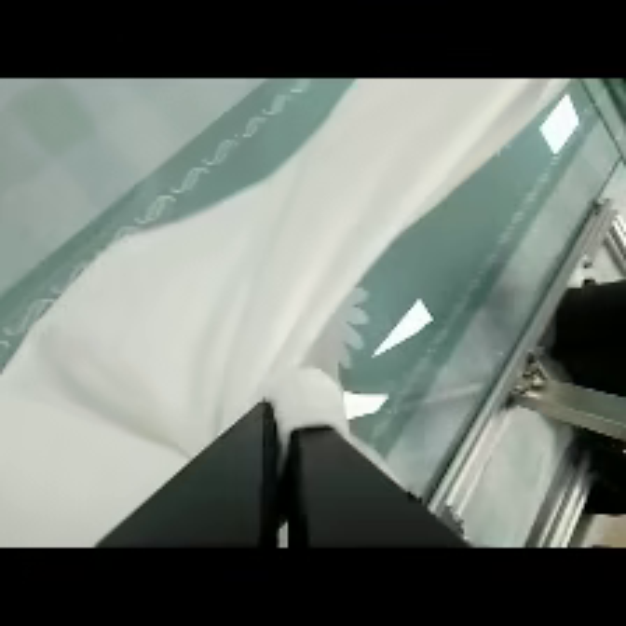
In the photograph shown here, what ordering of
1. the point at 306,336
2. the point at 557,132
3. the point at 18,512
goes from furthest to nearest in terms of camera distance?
the point at 557,132
the point at 306,336
the point at 18,512

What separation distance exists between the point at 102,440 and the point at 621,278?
0.598 meters

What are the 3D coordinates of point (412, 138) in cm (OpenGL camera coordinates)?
(10.1, 15.6, -56.4)

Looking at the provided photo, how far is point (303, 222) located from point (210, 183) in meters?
0.075

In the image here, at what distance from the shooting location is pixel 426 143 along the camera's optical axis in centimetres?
57.3

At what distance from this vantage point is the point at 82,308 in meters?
0.376

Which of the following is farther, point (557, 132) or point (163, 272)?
point (557, 132)

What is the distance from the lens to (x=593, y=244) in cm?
68.6

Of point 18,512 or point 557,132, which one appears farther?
point 557,132

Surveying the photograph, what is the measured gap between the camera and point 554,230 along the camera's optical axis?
26.31 inches

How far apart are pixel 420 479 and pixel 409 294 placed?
0.143m

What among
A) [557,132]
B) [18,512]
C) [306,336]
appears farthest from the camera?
[557,132]

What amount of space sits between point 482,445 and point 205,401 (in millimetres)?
259

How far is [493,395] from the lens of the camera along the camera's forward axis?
57.3 cm

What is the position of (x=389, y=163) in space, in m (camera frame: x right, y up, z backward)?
(0.079, 0.130, -0.543)

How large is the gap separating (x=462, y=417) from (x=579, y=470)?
0.538 ft

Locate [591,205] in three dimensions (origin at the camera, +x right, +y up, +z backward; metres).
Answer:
(0.318, 0.126, -0.714)

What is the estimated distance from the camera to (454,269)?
568 mm

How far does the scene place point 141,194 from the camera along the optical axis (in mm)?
410

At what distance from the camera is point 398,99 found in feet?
1.840

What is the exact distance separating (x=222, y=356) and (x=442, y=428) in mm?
207

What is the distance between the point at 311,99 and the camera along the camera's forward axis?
1.663 feet

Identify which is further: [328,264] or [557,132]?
[557,132]
